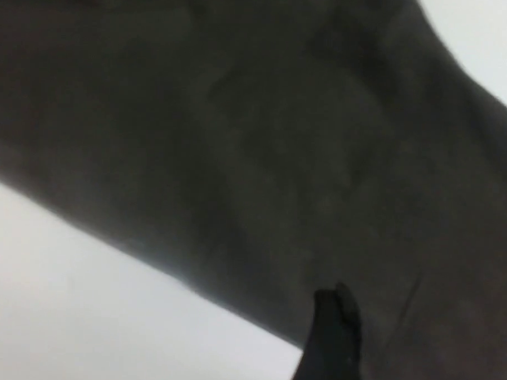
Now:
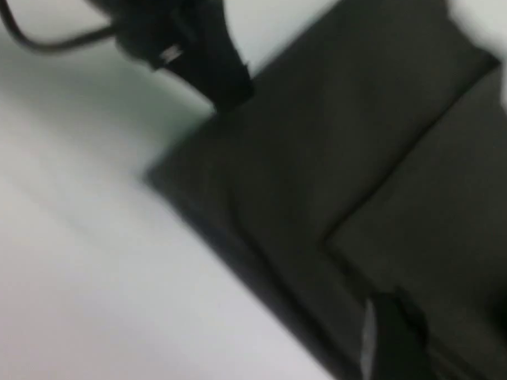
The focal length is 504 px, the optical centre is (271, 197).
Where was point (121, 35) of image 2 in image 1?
moved
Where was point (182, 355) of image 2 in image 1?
out of view
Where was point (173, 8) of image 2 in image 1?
moved
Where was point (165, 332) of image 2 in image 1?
out of view
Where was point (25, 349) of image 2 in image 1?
out of view
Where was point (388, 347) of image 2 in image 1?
on the gripper
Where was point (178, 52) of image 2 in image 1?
moved
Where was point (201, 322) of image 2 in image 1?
out of view
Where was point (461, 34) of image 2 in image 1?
out of view
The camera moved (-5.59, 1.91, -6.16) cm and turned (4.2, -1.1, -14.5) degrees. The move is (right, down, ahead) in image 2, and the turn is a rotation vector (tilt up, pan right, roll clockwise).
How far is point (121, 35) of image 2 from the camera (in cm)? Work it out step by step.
In image 1: it moved, so can't triangulate
Depth by eye: about 24.5 cm
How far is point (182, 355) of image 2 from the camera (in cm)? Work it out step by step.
In image 1: out of view, so can't triangulate
Depth by eye: about 31.3 cm
